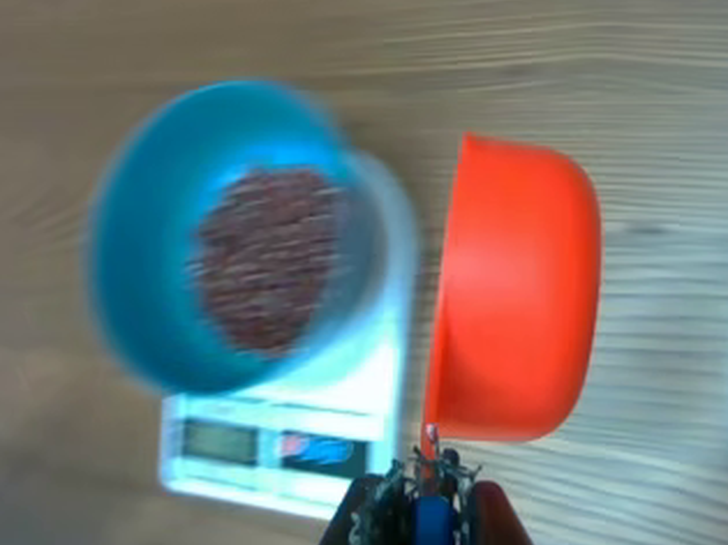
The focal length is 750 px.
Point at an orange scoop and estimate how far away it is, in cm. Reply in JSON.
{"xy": [521, 245], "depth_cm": 13.1}
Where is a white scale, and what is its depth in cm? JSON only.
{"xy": [269, 444], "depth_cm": 44.6}
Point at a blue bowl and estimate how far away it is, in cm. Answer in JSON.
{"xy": [234, 128], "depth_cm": 43.4}
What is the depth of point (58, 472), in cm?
52.1
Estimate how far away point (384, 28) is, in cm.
50.0
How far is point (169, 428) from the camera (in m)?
0.495
